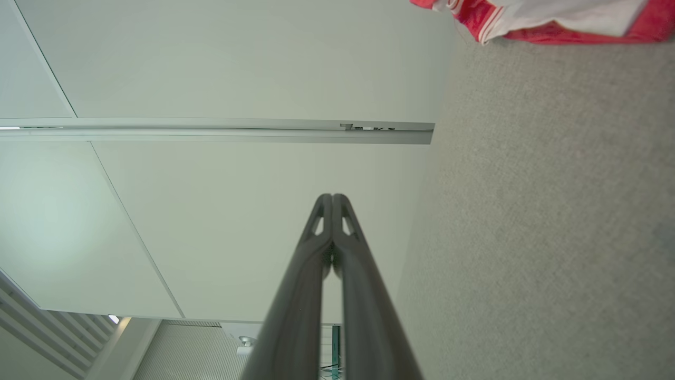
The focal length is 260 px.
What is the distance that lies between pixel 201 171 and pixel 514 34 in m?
0.813

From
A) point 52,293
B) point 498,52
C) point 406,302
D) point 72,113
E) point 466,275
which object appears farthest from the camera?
point 52,293

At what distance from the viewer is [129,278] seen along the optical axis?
1100 mm

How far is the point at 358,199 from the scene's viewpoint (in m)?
0.838

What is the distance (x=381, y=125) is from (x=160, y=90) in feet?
1.913

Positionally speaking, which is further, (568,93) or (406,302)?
(406,302)

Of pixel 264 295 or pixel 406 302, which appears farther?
pixel 264 295

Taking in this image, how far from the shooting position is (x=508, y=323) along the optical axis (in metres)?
0.195

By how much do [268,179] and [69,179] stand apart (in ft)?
2.151

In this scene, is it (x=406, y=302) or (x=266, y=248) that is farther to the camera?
(x=266, y=248)

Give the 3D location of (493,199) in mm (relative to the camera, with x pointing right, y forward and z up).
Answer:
(135, 217, -12)

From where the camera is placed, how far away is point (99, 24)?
559mm

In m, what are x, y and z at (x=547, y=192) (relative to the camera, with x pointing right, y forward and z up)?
(0.136, 0.161, -0.004)

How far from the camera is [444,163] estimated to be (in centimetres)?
33.2

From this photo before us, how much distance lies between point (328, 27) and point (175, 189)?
0.672 meters

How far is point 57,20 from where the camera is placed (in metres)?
0.551

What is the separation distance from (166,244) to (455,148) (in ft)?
3.548

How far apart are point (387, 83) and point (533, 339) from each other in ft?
1.911

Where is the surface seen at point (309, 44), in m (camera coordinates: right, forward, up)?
(-0.059, 0.582, 0.322)

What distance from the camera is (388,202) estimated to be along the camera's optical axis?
84.9 centimetres

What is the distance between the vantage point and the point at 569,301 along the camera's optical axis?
144 millimetres

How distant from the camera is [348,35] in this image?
0.570 m

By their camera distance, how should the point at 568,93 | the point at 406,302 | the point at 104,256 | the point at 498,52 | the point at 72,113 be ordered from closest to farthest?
the point at 568,93
the point at 498,52
the point at 406,302
the point at 72,113
the point at 104,256
